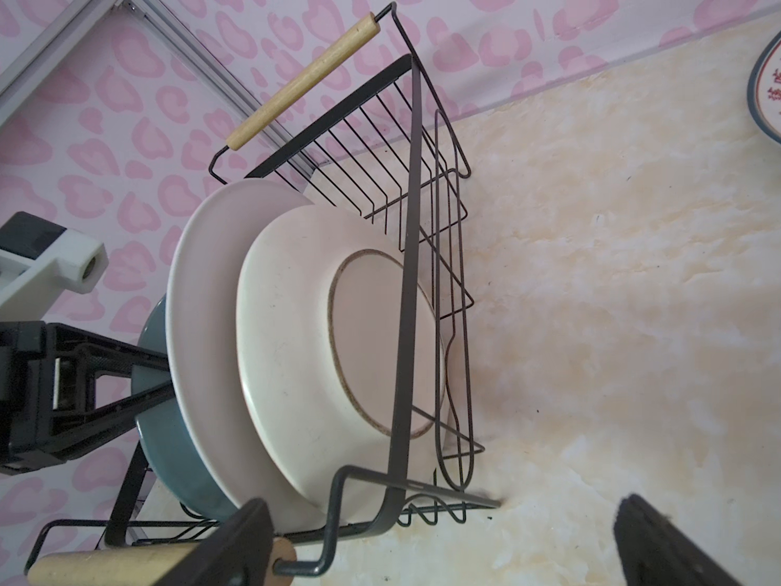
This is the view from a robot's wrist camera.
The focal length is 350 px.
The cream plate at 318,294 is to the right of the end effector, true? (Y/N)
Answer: N.
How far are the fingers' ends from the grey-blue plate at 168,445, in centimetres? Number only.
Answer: 22.8
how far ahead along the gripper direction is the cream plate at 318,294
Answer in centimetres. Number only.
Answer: 13.3
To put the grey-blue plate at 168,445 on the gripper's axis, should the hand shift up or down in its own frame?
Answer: down
